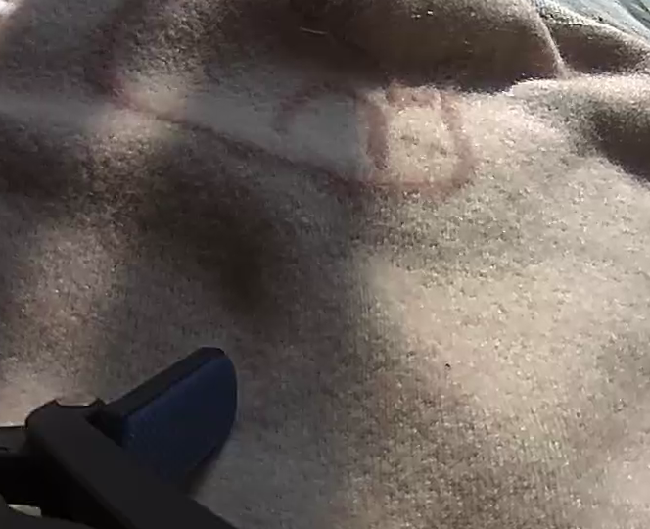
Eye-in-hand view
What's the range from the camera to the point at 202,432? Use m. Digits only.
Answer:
0.128
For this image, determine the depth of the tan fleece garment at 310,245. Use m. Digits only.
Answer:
0.187
